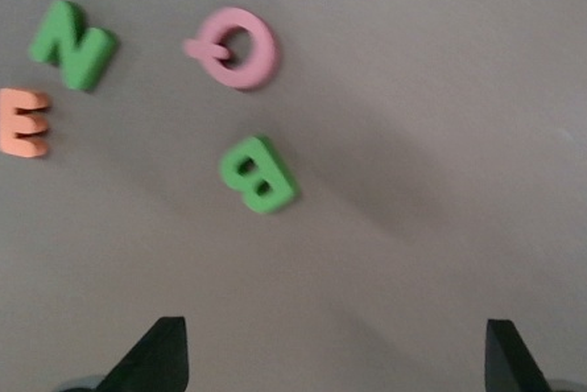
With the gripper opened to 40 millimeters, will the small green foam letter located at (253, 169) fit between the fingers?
Yes.
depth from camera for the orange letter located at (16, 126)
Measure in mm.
240
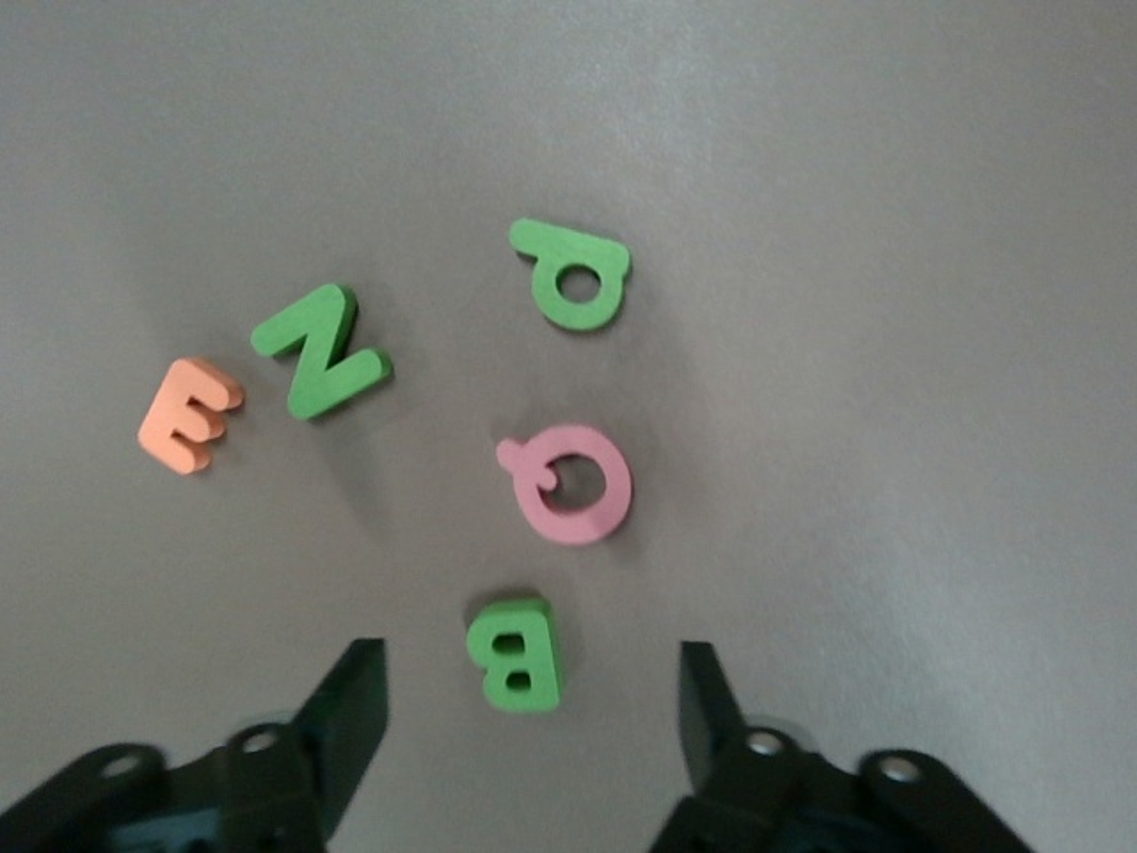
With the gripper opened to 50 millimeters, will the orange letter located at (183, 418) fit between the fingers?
Yes.
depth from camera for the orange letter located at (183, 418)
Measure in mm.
202
